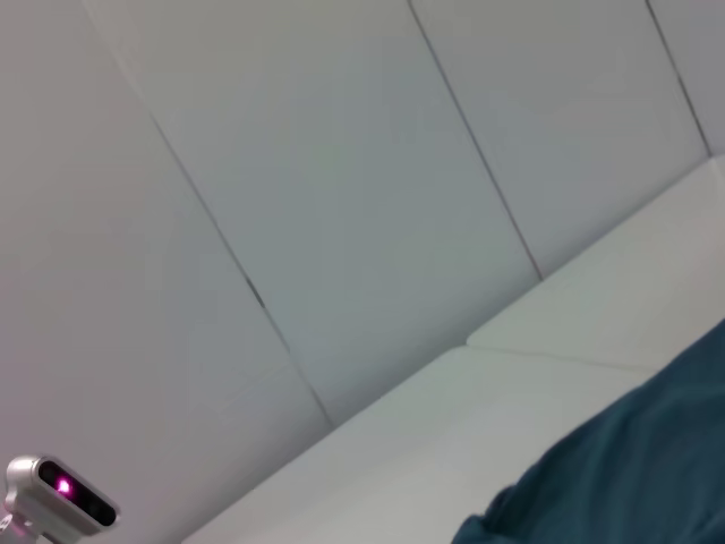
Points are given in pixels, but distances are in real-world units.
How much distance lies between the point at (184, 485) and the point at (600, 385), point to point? The distance is about 0.565 m.
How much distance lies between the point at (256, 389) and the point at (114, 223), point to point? The distance is about 0.294 m.
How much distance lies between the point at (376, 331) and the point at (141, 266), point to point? The distance is about 0.351 m.
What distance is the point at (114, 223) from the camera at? Its depth is about 0.885 m.
